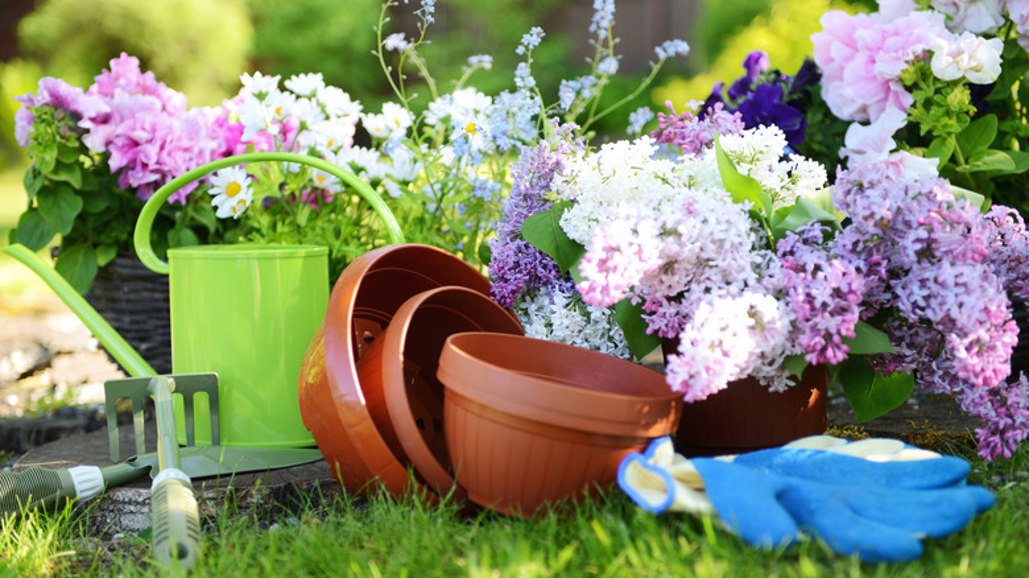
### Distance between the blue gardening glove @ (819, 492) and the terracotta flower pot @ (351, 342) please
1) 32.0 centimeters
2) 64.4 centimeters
1

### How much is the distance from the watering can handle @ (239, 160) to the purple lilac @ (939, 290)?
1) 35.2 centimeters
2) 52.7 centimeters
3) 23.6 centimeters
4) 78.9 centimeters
2

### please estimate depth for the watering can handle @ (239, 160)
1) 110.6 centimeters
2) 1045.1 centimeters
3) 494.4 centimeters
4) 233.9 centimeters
1

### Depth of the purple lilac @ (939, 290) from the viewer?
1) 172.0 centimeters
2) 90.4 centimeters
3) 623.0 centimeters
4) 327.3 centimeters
2

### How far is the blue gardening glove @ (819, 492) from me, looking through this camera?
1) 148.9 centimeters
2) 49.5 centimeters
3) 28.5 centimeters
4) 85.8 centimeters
4

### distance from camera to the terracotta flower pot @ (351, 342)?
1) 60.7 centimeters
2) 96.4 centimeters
2

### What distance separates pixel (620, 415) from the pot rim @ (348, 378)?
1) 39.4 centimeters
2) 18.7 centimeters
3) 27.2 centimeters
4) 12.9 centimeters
2

